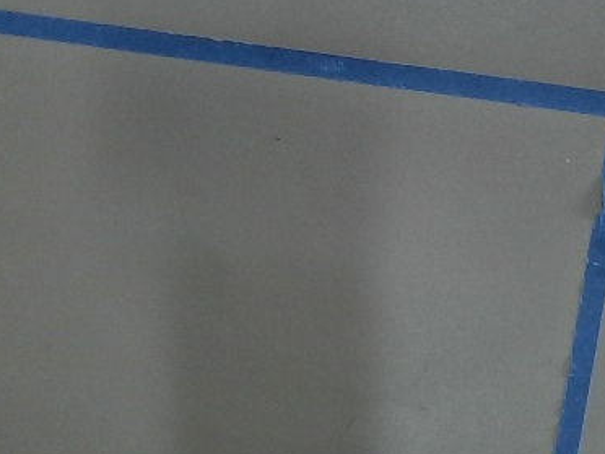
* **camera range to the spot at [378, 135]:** 12.1 inches
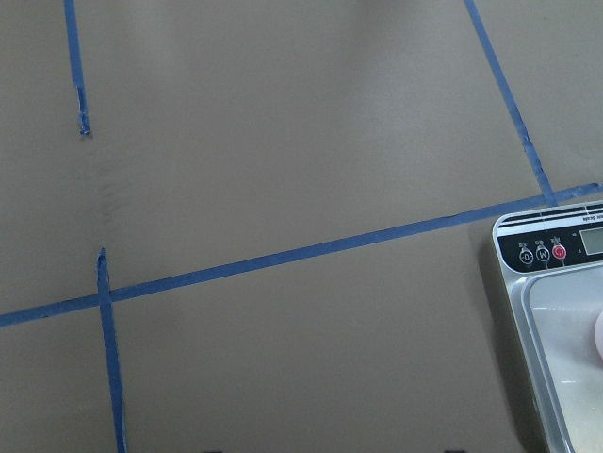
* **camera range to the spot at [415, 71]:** 17.0 inches
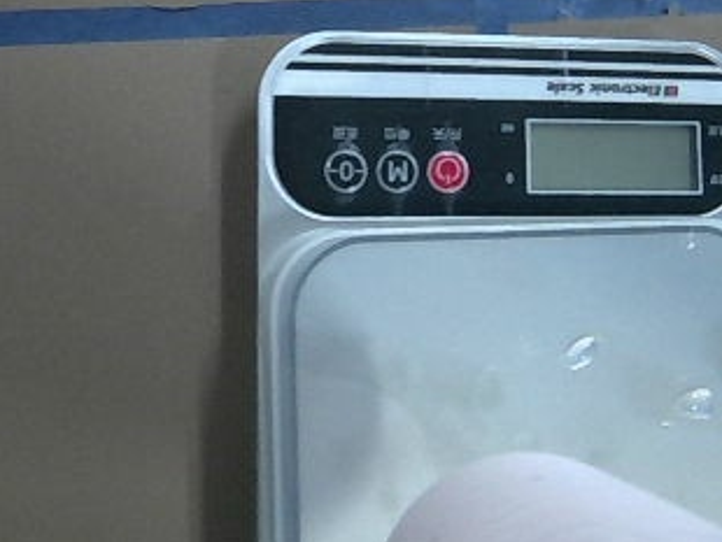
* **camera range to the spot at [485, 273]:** 11.4 inches
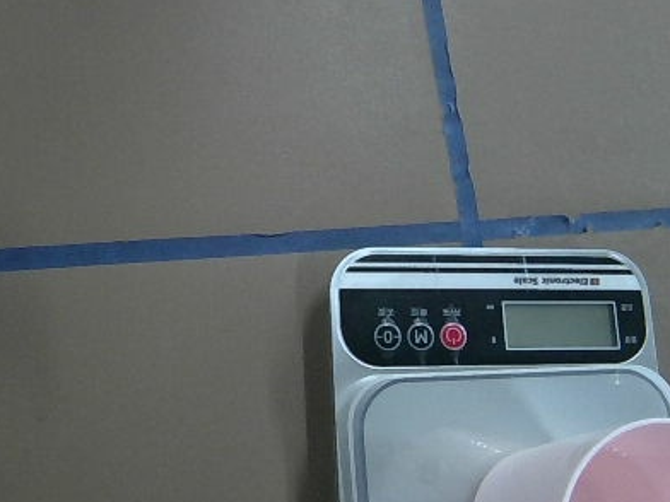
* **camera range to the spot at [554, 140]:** 15.9 inches
